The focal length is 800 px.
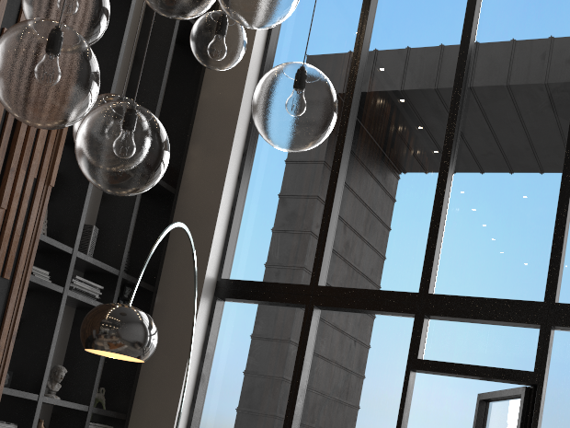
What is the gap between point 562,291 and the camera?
5255 mm

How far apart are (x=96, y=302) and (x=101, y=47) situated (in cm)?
185

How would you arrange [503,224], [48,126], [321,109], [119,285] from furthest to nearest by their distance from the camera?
[119,285] > [503,224] > [321,109] > [48,126]

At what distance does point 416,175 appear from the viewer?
605 centimetres

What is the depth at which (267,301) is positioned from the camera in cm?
611

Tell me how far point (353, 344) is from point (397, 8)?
2703mm

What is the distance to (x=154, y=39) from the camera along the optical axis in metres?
6.66

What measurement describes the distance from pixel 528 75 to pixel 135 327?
385 cm

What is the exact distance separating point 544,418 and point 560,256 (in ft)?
3.48

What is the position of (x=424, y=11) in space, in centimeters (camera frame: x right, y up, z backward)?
(108, 154, -653)

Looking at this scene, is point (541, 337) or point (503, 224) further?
point (503, 224)

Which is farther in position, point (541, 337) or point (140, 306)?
point (140, 306)

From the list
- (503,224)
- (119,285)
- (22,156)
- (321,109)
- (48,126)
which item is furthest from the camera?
(119,285)

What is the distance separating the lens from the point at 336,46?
6.79 m

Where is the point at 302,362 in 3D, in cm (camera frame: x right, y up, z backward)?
(13, -108, -579)

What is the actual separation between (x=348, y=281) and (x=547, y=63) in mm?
2078

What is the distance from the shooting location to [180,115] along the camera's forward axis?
6.87 m

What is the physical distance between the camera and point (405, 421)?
5369mm

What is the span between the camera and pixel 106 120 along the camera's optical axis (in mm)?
2042

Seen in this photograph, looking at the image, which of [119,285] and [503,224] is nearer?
[503,224]

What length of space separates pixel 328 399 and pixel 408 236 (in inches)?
52.0

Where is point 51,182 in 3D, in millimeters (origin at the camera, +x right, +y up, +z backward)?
(-1467, 186, -5180)

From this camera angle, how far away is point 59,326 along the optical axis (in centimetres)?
546
